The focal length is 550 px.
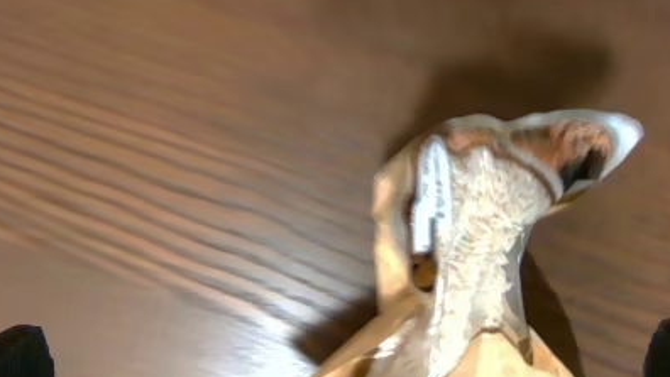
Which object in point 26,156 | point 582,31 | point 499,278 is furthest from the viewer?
point 26,156

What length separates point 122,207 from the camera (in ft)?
0.873

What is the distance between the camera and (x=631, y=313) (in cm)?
25.8

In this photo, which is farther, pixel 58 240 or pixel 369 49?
pixel 58 240

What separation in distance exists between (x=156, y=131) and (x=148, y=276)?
0.239 ft

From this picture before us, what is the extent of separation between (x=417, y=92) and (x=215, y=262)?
12.6 cm

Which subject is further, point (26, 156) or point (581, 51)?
point (26, 156)

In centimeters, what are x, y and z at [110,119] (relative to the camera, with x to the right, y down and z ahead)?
(-10.8, -3.4, 25.9)

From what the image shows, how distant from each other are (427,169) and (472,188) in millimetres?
18

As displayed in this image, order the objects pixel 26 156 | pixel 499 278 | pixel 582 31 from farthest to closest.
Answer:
pixel 26 156
pixel 582 31
pixel 499 278

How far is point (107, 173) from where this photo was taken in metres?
0.264

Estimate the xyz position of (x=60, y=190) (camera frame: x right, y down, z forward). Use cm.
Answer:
(-13.7, 0.1, 26.7)

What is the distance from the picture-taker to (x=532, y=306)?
0.855 feet

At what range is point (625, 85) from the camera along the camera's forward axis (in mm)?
242

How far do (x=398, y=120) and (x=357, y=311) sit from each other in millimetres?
93

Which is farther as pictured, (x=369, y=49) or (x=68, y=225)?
(x=68, y=225)

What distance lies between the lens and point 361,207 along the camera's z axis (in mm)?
258

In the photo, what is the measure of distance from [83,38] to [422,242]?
18.4cm

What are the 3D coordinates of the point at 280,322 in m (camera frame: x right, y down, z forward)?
(-0.027, 0.065, 0.270)

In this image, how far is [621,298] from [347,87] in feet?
0.517

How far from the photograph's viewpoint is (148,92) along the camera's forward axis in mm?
256

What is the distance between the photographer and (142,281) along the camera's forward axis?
27.2 cm

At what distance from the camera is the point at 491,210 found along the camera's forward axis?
0.192 metres
